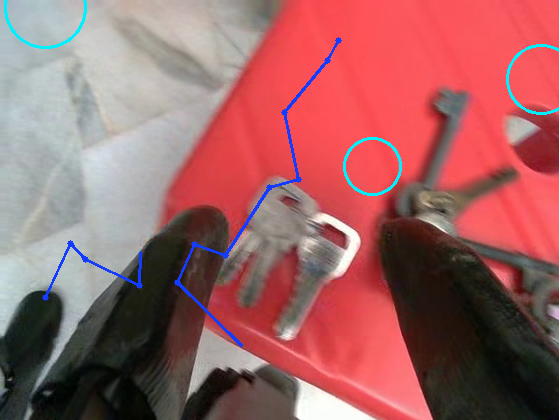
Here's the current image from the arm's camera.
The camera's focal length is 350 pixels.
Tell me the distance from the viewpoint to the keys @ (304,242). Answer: About 133 mm
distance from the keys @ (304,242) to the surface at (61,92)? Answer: About 692 mm
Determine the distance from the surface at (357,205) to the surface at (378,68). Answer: About 63 mm
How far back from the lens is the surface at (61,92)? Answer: About 644 mm
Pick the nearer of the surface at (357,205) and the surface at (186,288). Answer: The surface at (186,288)
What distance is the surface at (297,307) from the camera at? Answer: About 127 mm
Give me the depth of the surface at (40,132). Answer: About 621 mm
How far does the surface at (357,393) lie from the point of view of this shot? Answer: About 121 mm
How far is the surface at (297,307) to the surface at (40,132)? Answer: About 678 mm
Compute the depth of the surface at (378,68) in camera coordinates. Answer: About 153 mm
